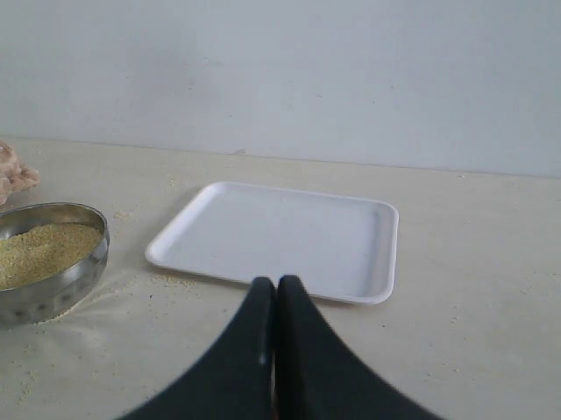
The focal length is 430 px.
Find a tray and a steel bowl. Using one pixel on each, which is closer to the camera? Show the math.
Tray: at (238, 232), depth ≈ 52.2 cm
Steel bowl: at (36, 302), depth ≈ 35.4 cm
Compare the depths: 35.4 < 52.2
Closer: steel bowl
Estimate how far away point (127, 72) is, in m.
0.70
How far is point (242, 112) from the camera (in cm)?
69.3
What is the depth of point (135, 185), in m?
0.64
